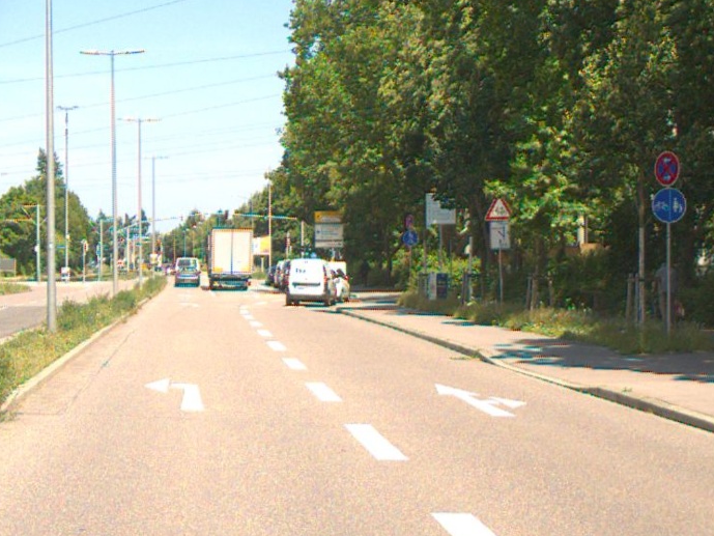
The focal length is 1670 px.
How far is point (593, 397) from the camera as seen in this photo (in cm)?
2118

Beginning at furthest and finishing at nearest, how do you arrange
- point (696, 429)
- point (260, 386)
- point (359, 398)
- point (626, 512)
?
point (260, 386) > point (359, 398) > point (696, 429) > point (626, 512)

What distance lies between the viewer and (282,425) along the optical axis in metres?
16.3

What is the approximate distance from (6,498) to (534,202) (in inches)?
1205

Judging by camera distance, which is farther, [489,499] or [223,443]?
[223,443]

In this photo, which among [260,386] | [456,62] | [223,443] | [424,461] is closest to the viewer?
[424,461]

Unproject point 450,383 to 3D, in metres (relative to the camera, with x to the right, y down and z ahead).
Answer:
(1.26, 1.49, 23.09)

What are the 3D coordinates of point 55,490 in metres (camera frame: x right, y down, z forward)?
(-2.05, 1.45, 11.26)

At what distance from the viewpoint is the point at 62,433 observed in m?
15.2

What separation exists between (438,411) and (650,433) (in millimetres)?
2781

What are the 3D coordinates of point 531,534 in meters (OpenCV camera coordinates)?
(1.00, 1.47, 9.88)

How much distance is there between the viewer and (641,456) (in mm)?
14178

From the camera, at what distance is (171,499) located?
11.0 m

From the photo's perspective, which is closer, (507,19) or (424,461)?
(424,461)

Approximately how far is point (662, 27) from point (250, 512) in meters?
27.4

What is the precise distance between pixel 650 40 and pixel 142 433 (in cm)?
2424

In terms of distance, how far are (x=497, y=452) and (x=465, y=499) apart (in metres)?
3.19

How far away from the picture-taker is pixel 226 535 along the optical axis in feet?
31.5

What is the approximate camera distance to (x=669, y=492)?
39.2 ft

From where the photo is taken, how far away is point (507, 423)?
674 inches

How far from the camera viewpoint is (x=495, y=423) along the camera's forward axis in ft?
56.1

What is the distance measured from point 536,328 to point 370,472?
25848 millimetres
